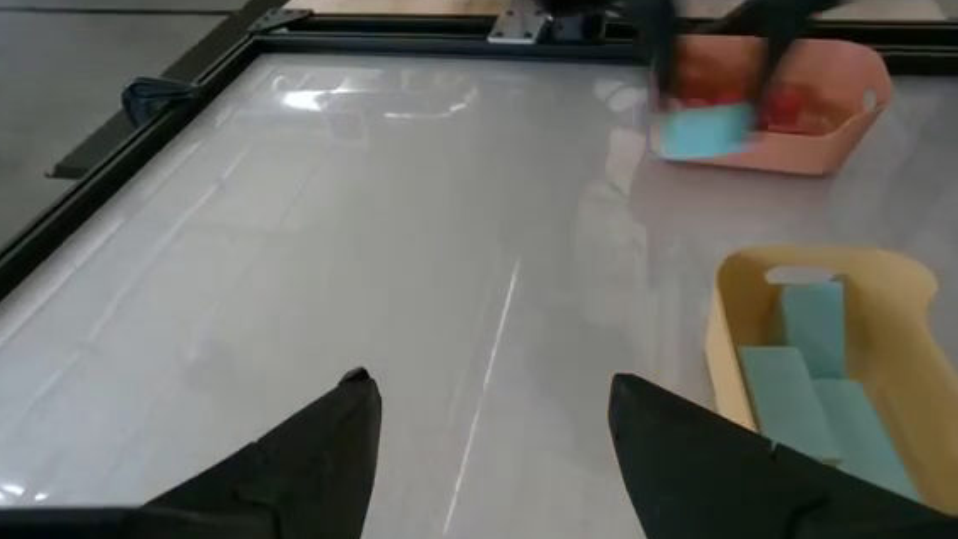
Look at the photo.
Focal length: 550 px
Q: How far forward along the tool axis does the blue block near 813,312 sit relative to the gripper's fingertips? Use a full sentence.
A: The approach depth from the fingertips to the blue block near 813,312 is about 158 mm.
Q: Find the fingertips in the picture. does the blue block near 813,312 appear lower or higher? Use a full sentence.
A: The blue block near 813,312 is higher in the picture.
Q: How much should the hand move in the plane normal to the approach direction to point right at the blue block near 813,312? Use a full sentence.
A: Aligning the claw with the blue block near 813,312 in the gripper's own frame takes 172 mm to the right and 44 mm down.
